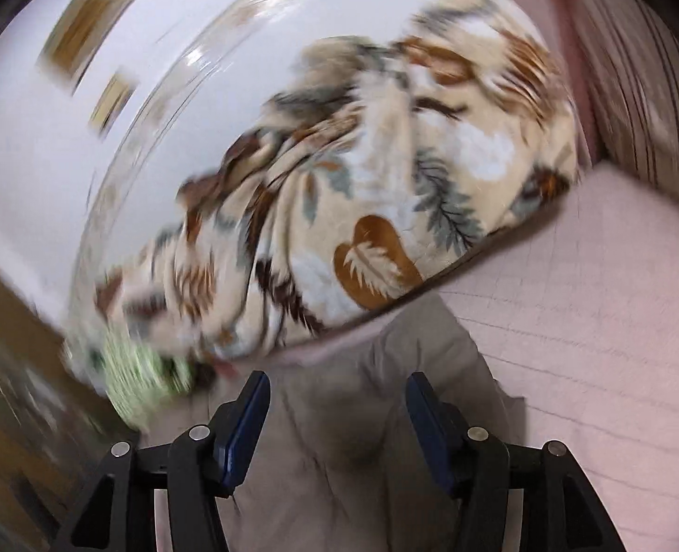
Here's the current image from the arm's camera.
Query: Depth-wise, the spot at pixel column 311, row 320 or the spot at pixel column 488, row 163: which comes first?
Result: The spot at pixel column 488, row 163
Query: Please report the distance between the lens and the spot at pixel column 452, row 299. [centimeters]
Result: Approximately 35.3 centimetres
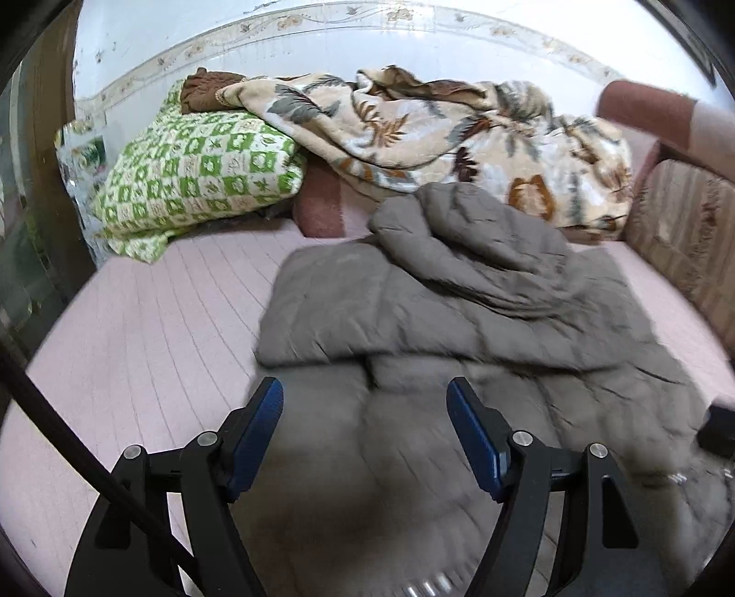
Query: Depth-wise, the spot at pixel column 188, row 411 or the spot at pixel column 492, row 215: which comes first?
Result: The spot at pixel column 188, row 411
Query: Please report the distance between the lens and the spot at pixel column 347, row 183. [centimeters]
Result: Approximately 48.7 centimetres
